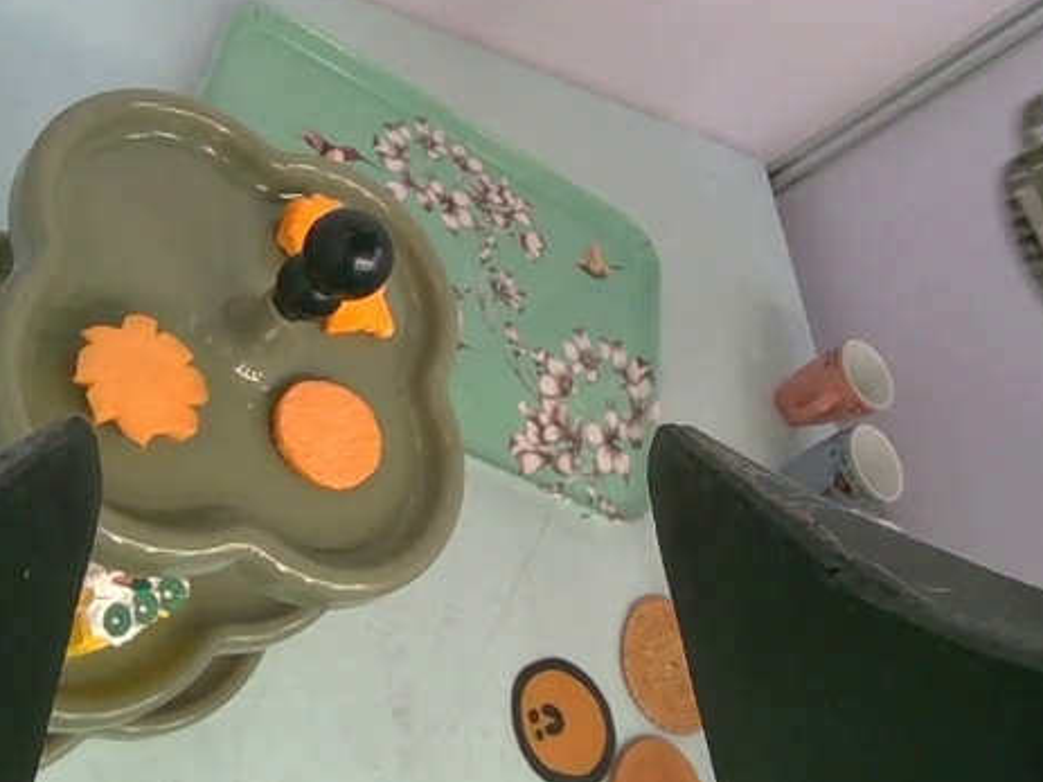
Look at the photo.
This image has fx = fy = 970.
Which side of the round orange pastry at <323, 418> is the flower-shaped orange pastry at <138, 375> not on, right or left? Answer: right
If a vertical crop line were drawn between the round orange pastry at <323, 418> and the flower-shaped orange pastry at <138, 375>, which side, left or right, should you keep to retain the flower-shaped orange pastry at <138, 375>? Answer: left
